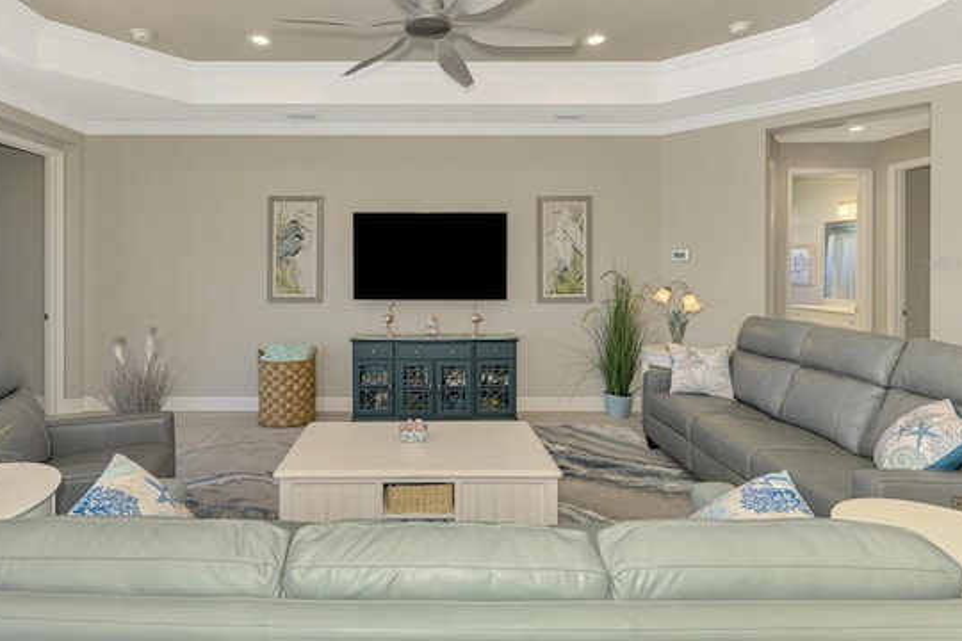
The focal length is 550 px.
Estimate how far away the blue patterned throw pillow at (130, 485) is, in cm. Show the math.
Edges: (68, 513), (192, 515)
Real size ≈ 36.0 cm
Size in the image = √((192 - 68)² + (515 - 513)²) = 124 px
Distance = focal length · real size / size in the image = 550 · 36.0 / 124 = 159.7 cm
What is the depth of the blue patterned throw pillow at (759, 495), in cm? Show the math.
Edges: (691, 515), (813, 513)
Real size ≈ 32.5 cm
Size in the image = √((813 - 691)² + (515 - 513)²) = 122 px
Distance = focal length · real size / size in the image = 550 · 32.5 / 122 = 146.5 cm
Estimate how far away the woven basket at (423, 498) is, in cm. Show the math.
Edges: (383, 500), (454, 500)
Real size ≈ 33.0 cm
Size in the image = 454 - 383 = 71 px
Distance = focal length · real size / size in the image = 550 · 33.0 / 71 = 255.6 cm
